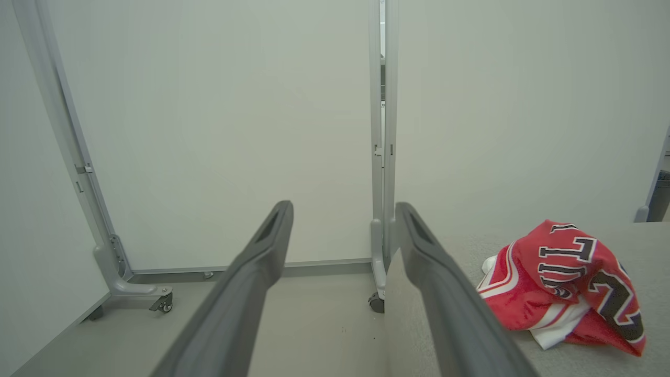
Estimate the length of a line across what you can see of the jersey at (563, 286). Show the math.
Actual size ≈ 13.1 cm
Edges: (559, 342), (568, 223)
Size in the image = √((568 - 559)² + (342 - 223)²) = 119 px
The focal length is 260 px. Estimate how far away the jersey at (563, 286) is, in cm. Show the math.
Distance from the camera = focal length × actual size / size in the image = 260 × 13.1 / 119 = 28.6 cm
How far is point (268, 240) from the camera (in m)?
0.09
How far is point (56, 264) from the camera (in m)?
0.67
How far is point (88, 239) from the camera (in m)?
0.78
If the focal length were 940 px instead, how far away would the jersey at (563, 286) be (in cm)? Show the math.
Distance from the camera = focal length × actual size / size in the image = 940 × 13.1 / 119 = 103.5 cm
